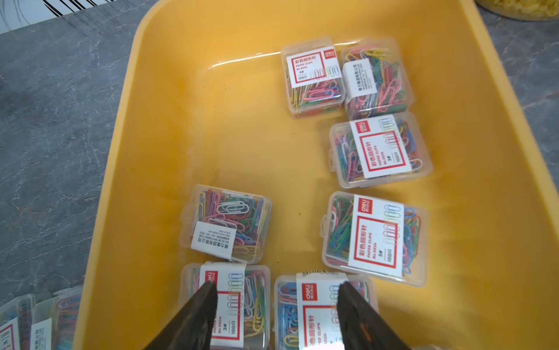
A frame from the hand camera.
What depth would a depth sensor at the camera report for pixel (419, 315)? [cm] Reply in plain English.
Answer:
Somewhere near 14.5cm.
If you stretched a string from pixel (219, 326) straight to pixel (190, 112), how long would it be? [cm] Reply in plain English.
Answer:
Close to 18.4cm.
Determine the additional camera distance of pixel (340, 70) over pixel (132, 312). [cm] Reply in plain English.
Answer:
5.5cm, approximately.
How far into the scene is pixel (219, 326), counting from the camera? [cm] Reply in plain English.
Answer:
13.7cm.
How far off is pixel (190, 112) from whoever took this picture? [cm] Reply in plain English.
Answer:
20.7cm or so.
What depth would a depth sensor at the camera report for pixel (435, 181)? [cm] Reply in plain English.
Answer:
Maybe 16.2cm.
